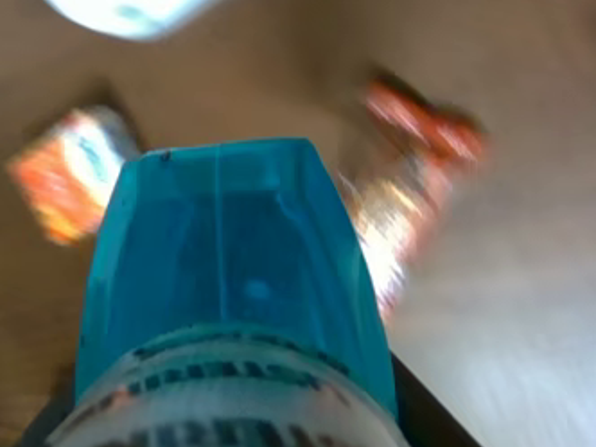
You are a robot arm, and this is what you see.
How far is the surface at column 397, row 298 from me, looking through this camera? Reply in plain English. Approximately 29.1 cm.
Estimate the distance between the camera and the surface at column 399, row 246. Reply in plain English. The surface at column 399, row 246 sits about 27.9 cm away.
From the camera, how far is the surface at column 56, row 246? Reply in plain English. I'd say 36.6 cm.
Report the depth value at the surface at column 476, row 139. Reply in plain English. Somewhere near 26.1 cm.
